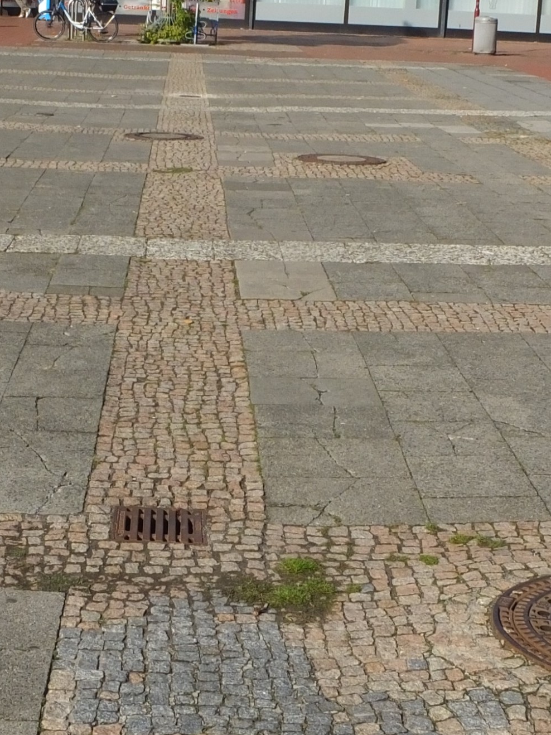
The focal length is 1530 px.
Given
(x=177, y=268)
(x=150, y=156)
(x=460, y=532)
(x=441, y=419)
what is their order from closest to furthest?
(x=460, y=532) < (x=441, y=419) < (x=177, y=268) < (x=150, y=156)

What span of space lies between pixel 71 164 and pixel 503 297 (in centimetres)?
556

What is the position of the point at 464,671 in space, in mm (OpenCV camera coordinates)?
(536, 862, 4428)

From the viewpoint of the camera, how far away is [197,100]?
1964 cm

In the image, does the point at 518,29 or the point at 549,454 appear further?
the point at 518,29

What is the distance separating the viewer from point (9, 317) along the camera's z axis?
8.03 m

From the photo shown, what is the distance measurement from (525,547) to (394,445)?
1.08m

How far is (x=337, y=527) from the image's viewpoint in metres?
5.48

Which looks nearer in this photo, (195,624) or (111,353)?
(195,624)

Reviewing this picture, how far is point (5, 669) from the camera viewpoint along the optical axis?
169 inches

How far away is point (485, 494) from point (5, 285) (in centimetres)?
382

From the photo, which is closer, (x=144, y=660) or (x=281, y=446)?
(x=144, y=660)

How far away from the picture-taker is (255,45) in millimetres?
32812

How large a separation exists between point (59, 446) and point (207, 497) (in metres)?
0.77

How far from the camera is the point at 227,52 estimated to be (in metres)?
29.7

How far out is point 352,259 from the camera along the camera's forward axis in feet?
32.3

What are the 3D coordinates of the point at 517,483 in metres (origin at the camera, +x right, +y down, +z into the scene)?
(0.93, 0.44, 5.95)

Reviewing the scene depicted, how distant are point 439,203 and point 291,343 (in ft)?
15.2

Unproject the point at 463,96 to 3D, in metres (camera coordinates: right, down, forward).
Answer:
(2.69, -3.87, 21.77)

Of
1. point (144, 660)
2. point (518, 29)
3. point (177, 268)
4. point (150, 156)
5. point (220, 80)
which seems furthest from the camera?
point (518, 29)

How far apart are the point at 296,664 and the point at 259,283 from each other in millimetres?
4848

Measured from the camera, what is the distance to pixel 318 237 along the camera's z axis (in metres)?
10.5

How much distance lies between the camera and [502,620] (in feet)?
15.5
